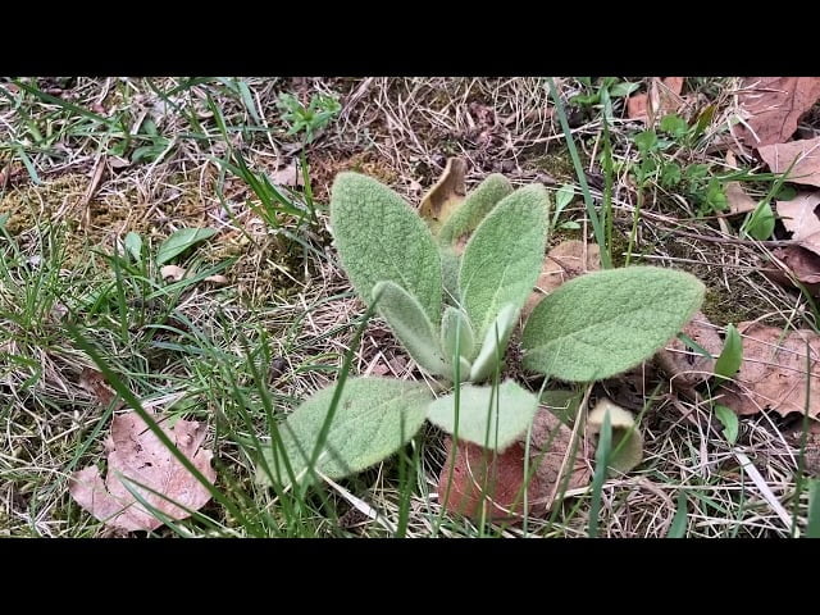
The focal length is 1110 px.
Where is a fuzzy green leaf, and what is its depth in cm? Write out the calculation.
Pixel: (607, 322)
Edges: (524, 354), (702, 285)
Size in pixels = √((702 − 524)² + (354 − 285)²) = 191 px
Actual size ≈ 9.6 cm
Depth = focal length × actual size ÷ size in pixels = 1110 × 9.6 ÷ 191 = 55.8 cm
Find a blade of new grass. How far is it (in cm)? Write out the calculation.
Pixel: (581, 177)
Edges: (550, 77), (609, 267)
Size in pixels = √((609 − 550)² + (267 − 77)²) = 199 px
Actual size ≈ 10.7 cm
Depth = focal length × actual size ÷ size in pixels = 1110 × 10.7 ÷ 199 = 59.7 cm
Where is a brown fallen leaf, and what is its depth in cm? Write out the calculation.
Pixel: (509, 473)
Edges: (438, 496), (583, 450)
Size in pixels = √((583 − 438)² + (496 − 450)²) = 152 px
Actual size ≈ 7.4 cm
Depth = focal length × actual size ÷ size in pixels = 1110 × 7.4 ÷ 152 = 54.0 cm
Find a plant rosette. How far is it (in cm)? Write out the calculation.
Pixel: (469, 338)
Edges: (262, 454), (684, 273)
Size in pixels = √((684 − 262)² + (454 − 273)²) = 459 px
Actual size ≈ 23.4 cm
Depth = focal length × actual size ÷ size in pixels = 1110 × 23.4 ÷ 459 = 56.6 cm
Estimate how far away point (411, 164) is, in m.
0.679
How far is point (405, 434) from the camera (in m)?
0.548
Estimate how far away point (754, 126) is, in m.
0.672
